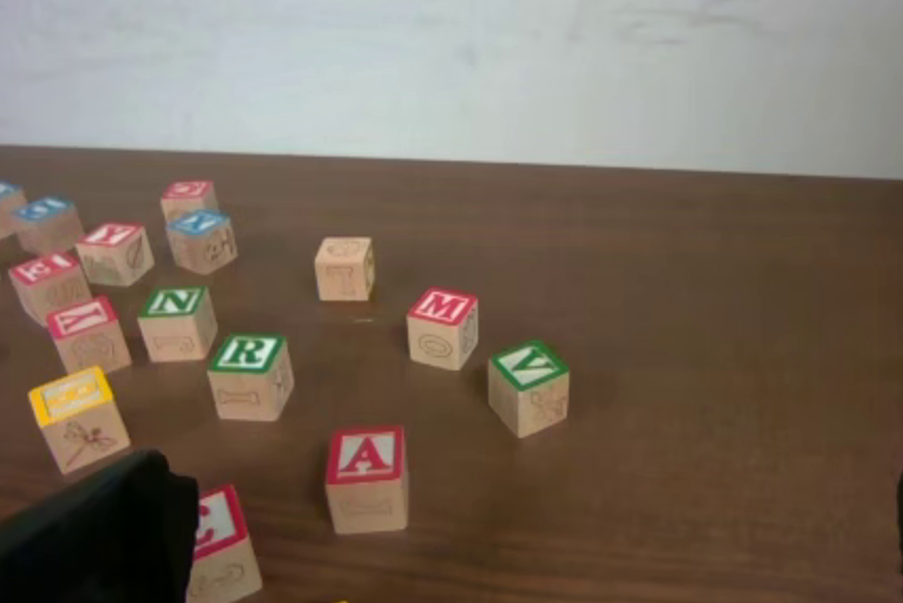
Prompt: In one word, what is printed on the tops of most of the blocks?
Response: Letters

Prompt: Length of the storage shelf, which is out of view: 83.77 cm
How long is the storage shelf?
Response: The storage shelf is 83.77 cm long.

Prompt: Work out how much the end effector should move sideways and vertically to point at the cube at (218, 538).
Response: Left: 10.8 centimetres; down: 13.1 centimetres

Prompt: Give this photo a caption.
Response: Wooden alphabet blocks scattered across a dark brown table.

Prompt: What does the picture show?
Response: Wooden letter blocks with red, green, blue and yellow tops are spread over a brown wooden surface in front of a pale wall, with dark gripper parts at the edges.

